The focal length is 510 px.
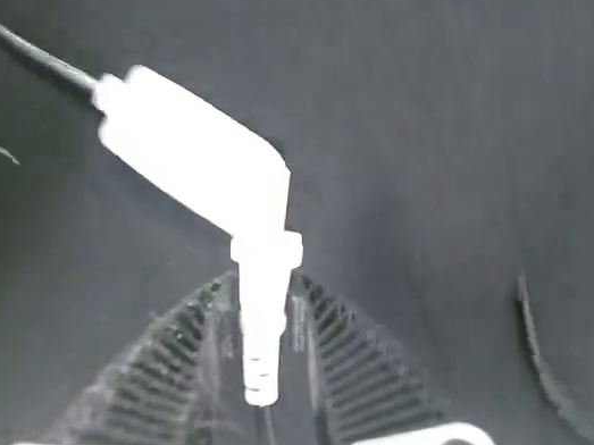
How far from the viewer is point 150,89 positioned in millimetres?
160

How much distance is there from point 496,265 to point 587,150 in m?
0.06

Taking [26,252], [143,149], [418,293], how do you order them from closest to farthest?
[143,149], [26,252], [418,293]

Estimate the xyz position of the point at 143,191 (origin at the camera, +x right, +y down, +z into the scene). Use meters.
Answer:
(-0.054, -0.011, 0.181)

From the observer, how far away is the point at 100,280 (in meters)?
0.18

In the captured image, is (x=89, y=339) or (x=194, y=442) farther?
(x=89, y=339)

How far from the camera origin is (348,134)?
7.33 inches

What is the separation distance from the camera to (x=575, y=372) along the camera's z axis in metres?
0.21

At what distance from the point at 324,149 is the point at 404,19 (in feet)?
0.17

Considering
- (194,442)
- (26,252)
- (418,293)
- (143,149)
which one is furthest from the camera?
(418,293)

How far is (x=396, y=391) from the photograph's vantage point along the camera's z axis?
90mm

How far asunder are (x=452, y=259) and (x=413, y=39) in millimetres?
83

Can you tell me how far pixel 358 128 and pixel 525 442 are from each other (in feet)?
0.49

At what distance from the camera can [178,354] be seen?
0.321 feet

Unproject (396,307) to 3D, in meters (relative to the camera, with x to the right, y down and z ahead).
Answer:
(0.039, 0.033, 0.200)

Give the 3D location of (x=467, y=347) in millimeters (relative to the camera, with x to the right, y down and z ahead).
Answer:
(68, 50, 207)

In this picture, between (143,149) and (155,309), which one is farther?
(155,309)

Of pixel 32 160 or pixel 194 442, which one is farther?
pixel 32 160

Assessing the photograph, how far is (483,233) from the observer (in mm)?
199

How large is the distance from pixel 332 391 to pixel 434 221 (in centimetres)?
11.9

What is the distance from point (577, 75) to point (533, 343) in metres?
0.10

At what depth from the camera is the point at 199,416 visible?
0.09 meters

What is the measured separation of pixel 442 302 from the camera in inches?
7.96
